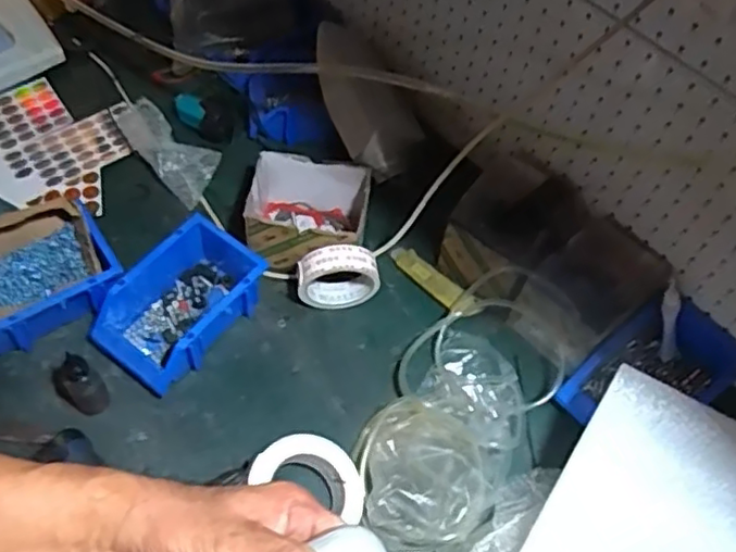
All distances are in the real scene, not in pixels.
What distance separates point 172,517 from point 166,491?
1.7 cm

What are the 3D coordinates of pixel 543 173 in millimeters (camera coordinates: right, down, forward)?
(215, -126, 876)

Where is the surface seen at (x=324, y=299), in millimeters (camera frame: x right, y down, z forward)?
(-53, 28, 854)

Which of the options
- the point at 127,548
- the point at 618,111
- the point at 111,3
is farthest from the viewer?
the point at 111,3

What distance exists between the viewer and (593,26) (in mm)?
724

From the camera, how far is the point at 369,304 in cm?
85.9

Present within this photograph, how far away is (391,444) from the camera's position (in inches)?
29.70

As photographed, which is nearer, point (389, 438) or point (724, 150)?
point (724, 150)

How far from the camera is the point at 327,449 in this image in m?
0.709

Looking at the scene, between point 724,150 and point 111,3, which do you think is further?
point 111,3

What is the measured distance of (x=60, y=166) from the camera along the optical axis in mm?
935

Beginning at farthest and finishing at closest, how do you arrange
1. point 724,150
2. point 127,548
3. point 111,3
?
point 111,3 > point 724,150 > point 127,548

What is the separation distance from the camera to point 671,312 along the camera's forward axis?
78.9 cm

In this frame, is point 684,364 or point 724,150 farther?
point 684,364

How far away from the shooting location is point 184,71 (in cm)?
102.8

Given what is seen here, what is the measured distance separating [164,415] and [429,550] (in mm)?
314

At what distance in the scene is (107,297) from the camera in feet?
2.530

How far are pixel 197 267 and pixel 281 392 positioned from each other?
0.186 meters

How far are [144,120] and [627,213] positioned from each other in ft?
2.077

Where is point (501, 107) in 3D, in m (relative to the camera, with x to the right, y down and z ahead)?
(0.167, -0.211, 0.889)

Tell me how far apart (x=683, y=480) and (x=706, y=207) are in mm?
277

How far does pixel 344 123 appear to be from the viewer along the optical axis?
975 millimetres

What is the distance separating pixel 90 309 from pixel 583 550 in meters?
0.573
